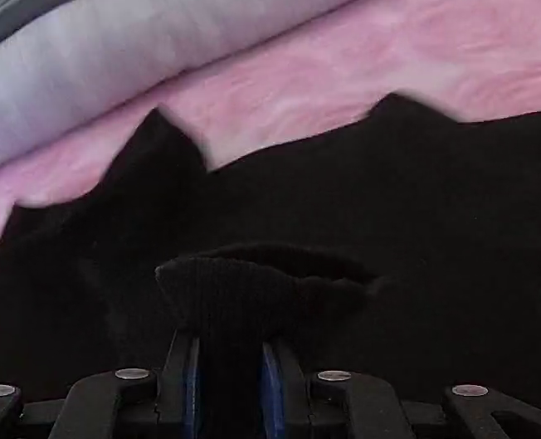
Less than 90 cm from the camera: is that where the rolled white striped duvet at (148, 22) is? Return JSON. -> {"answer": true}
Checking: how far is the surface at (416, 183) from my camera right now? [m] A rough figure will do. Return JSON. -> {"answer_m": 0.32}
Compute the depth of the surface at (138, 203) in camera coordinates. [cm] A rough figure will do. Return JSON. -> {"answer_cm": 37}
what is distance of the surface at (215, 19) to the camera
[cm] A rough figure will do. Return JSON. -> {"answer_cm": 53}
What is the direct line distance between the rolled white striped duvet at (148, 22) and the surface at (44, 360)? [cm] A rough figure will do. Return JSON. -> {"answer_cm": 32}
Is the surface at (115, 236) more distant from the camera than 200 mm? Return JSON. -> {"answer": true}
